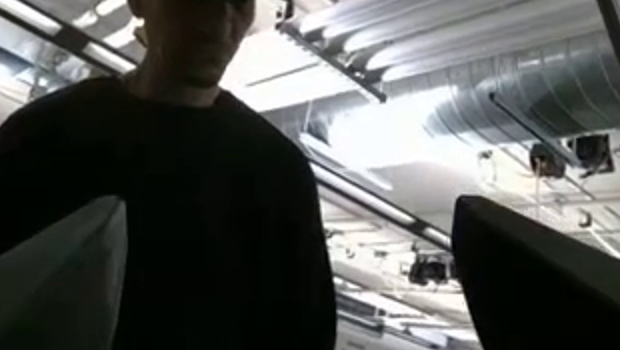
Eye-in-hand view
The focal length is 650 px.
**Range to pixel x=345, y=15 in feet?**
9.6

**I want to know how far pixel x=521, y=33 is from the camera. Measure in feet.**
9.1

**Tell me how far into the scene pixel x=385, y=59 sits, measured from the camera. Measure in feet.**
10.3

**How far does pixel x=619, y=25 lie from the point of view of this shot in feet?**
3.0

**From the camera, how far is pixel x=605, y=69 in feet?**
9.5

